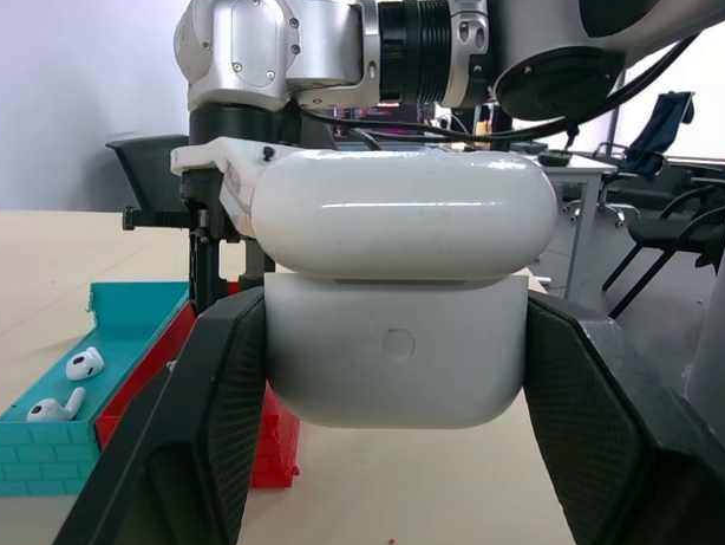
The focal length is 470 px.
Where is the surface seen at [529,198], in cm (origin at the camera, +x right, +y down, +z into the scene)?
(2.7, -1.2, 7.5)

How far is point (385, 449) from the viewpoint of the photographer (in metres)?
0.258

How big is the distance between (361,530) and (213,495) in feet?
0.566

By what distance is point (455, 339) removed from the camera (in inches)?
3.27

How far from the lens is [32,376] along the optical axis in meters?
0.319

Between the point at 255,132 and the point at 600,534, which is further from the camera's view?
the point at 255,132

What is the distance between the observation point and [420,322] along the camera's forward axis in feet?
0.273

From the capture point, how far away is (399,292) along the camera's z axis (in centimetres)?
8.4

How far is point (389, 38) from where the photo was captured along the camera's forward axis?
9.69 inches

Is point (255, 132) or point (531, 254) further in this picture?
point (255, 132)

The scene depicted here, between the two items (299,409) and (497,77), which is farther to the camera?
(497,77)

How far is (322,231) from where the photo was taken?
2.96 inches

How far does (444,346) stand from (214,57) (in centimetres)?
19.7

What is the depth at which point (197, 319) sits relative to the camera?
78 millimetres

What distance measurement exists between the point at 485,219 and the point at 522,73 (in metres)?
0.211

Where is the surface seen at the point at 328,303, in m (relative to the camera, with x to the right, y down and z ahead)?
(-0.006, 0.006, 0.085)

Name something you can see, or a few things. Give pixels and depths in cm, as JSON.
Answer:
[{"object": "teal tray", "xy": [53, 445], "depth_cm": 21.5}, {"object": "white case", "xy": [396, 292], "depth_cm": 8.4}]

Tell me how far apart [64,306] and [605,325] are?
481 mm
